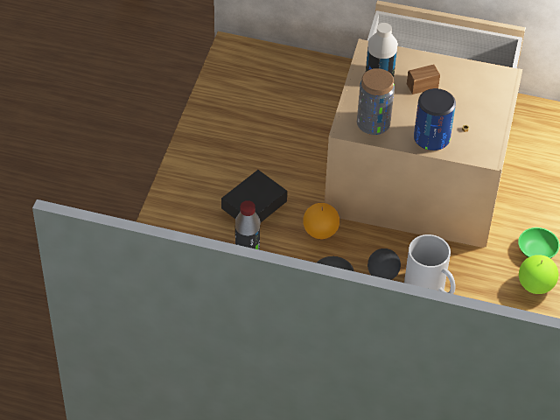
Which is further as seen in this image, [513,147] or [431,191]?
[513,147]

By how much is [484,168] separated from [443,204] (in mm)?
150

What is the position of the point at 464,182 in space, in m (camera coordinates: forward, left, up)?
(3.097, -0.372, 0.056)

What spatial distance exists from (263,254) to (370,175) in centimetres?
66.8

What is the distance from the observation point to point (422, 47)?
341.6cm

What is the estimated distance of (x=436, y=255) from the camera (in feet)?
10.333

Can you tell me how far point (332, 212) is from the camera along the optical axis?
320.6cm

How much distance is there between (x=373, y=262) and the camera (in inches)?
123.48

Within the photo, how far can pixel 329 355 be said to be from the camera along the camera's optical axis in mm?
2681

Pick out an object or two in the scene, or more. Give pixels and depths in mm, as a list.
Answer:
- bowl (538,242): 3244 mm
- jar (375,101): 3019 mm

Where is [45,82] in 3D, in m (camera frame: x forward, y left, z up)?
(4.694, 0.716, 0.389)

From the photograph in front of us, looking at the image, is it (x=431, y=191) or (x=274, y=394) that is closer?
(x=274, y=394)

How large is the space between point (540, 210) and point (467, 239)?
19.2cm

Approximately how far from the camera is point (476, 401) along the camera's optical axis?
8.747ft

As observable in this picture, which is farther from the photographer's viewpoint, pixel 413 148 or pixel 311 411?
pixel 413 148

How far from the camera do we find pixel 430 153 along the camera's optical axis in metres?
3.071

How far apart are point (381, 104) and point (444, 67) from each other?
0.265 metres

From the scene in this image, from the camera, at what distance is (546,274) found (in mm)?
3110
